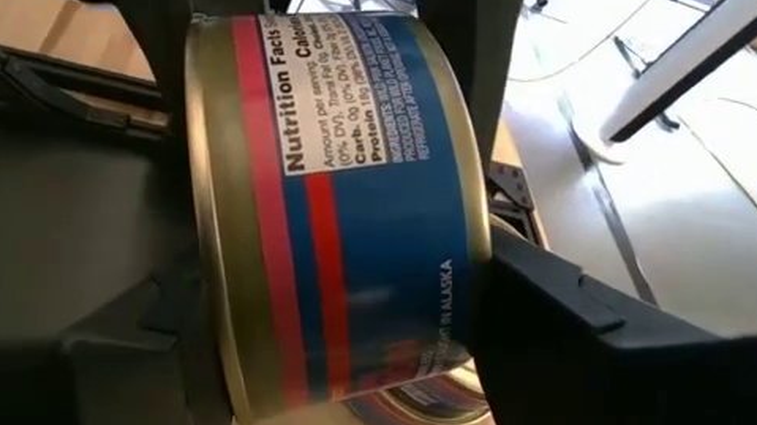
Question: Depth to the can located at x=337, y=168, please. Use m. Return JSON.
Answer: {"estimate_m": 0.081}

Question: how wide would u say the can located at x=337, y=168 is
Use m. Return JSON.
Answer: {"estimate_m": 0.047}

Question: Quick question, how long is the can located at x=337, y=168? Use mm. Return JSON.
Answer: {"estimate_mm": 70}

